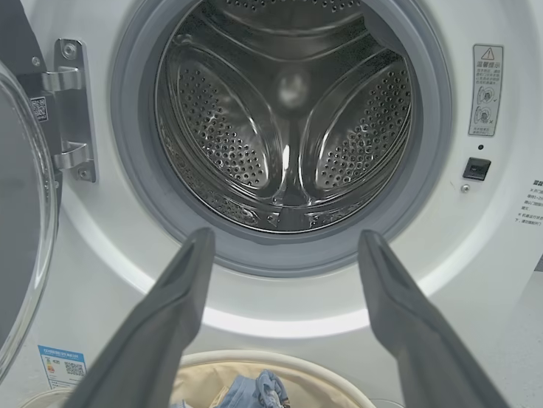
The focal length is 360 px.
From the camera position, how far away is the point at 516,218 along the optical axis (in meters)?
0.34

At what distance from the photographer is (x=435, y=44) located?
29.2 centimetres

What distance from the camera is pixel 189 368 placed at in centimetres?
44.5

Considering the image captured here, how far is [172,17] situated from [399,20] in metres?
0.19

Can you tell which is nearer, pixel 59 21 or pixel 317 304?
pixel 59 21

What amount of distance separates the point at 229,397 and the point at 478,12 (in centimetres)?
44.3

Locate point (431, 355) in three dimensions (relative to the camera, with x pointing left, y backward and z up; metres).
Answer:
(-0.030, -0.066, -0.028)

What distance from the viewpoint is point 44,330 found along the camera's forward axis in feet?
1.64

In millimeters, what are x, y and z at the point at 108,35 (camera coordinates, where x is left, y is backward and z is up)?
(142, -321, 147)

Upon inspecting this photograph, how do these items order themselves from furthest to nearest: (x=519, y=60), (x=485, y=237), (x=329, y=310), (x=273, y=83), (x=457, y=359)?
(x=273, y=83), (x=329, y=310), (x=485, y=237), (x=519, y=60), (x=457, y=359)

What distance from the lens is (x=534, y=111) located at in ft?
0.97

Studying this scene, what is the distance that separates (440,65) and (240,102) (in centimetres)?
39.2

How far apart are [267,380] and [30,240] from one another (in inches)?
10.77

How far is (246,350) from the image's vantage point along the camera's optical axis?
18.20 inches

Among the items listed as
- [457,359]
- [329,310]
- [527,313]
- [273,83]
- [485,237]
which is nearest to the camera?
[457,359]

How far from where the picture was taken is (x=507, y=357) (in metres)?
0.74

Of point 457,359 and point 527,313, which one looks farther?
point 527,313

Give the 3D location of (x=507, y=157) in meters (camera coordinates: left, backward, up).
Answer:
(-0.225, -0.329, 0.044)

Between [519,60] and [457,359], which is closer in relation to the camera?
[457,359]

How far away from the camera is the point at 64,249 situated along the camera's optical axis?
0.42 m

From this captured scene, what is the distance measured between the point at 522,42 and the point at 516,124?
71 millimetres

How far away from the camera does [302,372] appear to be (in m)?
0.45

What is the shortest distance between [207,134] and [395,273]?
0.61 m
